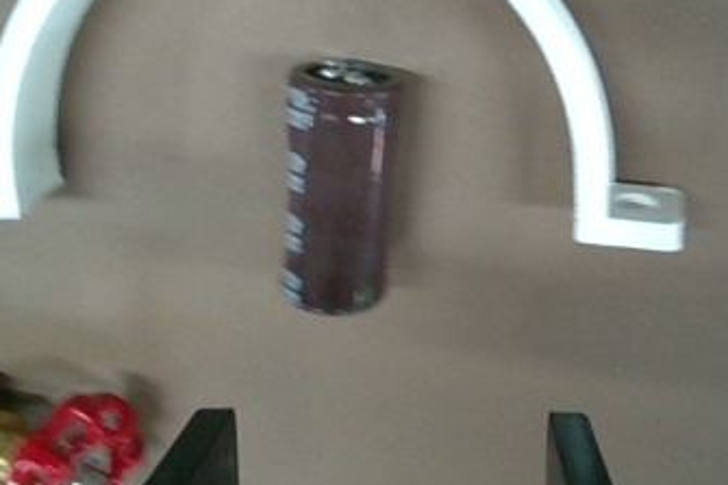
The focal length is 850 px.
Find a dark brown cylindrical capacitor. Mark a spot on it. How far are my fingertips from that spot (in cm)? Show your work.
Where the fingertips would meet: pixel (388, 480), depth ~ 16.4 cm
Dark brown cylindrical capacitor: pixel (340, 183), depth ~ 21.0 cm
Forward = object depth - fingertip depth = 21.0 - 16.4 = 4.6 cm
Right of the fingertips ~ -1.5 cm
Down from the fingertips ~ -5.7 cm
Total distance = sqrt(forward**2 + right**2 + down**2) = sqrt(4.6**2 + (-1.5)**2 + (-5.7)**2) = 7.5 cm
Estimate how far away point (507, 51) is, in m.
0.220
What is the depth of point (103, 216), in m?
0.248
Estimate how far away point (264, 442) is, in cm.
26.9
